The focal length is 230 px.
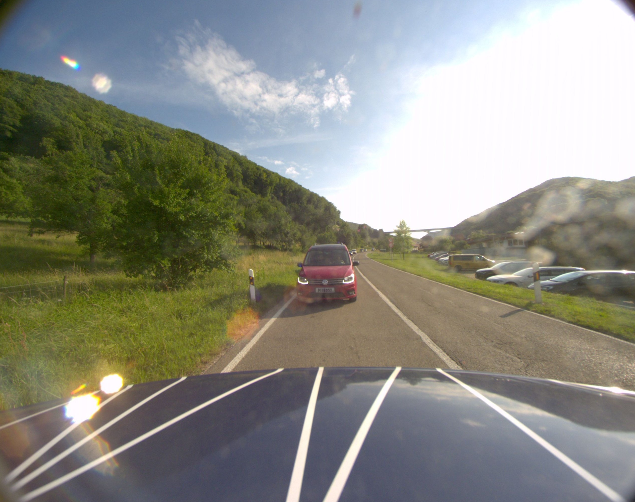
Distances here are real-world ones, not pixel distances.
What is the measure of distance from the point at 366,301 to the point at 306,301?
2.27 metres

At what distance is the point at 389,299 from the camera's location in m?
7.47

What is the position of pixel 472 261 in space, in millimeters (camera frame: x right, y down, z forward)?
(17867, 1187, 25927)

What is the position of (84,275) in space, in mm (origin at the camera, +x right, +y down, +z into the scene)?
(-13181, 1421, 13220)

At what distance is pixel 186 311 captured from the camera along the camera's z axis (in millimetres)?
5700

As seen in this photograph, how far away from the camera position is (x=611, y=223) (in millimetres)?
21563

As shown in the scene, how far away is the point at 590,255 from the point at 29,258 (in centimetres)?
4460

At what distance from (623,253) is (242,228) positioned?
42976 mm

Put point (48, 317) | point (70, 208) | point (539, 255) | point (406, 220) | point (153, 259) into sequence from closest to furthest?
point (48, 317)
point (153, 259)
point (70, 208)
point (539, 255)
point (406, 220)

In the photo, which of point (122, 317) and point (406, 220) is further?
point (406, 220)

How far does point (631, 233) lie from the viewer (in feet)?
64.4

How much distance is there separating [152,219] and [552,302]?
48.8ft

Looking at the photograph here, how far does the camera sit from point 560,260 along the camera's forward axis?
26200mm

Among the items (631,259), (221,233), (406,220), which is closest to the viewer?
(221,233)

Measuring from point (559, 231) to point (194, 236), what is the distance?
41.4 metres

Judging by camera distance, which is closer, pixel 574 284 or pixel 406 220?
pixel 574 284

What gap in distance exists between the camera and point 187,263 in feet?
30.8

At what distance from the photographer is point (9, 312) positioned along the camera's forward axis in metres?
5.36

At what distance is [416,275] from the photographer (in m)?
14.0

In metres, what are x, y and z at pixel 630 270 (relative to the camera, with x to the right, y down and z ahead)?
(27.91, 1.79, 19.78)

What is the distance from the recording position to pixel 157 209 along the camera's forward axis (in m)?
8.16

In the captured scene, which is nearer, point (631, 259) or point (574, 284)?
point (574, 284)

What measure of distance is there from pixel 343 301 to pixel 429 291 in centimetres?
455
